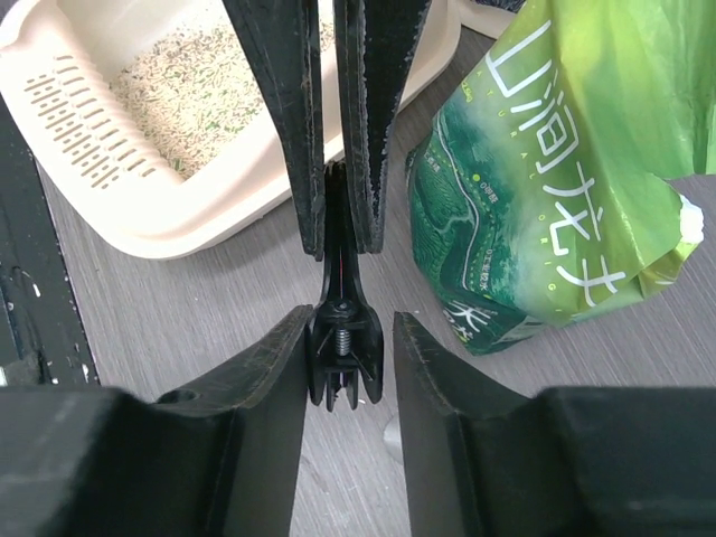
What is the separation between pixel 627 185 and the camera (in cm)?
20.7

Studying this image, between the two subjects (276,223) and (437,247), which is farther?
(276,223)

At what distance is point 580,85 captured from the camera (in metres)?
0.218

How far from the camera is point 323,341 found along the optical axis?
0.139 m

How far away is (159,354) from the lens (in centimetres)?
39.9

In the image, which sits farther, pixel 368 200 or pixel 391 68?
pixel 368 200

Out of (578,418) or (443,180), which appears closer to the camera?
(578,418)

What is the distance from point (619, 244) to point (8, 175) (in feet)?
1.753

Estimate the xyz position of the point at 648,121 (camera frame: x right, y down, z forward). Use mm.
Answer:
(149, -76, 224)

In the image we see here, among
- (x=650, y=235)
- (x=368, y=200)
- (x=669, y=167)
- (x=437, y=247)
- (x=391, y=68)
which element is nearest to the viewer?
(x=391, y=68)

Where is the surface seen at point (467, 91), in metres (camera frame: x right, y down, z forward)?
(0.066, -0.109, 0.269)

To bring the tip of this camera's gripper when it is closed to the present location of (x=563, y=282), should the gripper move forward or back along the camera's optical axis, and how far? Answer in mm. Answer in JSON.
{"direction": "forward", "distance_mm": 90}

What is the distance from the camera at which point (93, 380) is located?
1.297 feet

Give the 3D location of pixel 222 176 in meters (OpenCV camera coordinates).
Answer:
(-0.100, -0.066, 0.316)

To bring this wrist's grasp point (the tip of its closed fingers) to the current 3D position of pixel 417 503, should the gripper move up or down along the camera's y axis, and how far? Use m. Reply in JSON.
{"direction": "down", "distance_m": 0.032}

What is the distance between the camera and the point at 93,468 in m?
0.035

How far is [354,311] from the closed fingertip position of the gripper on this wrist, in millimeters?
12

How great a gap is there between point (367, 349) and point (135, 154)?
0.975 ft

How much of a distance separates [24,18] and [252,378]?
0.430 meters

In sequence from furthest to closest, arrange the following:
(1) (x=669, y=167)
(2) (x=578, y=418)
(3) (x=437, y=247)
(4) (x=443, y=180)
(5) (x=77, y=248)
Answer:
(5) (x=77, y=248) > (3) (x=437, y=247) > (4) (x=443, y=180) > (1) (x=669, y=167) > (2) (x=578, y=418)

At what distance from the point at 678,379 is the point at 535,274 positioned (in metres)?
0.242

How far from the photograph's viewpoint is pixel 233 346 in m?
0.399

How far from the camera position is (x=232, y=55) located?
448 millimetres

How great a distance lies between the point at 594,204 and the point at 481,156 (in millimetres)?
82

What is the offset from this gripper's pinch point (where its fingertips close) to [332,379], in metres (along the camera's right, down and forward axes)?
(-0.006, 0.020, 0.001)

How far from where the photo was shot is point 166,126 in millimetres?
435

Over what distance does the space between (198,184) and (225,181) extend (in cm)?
1.9
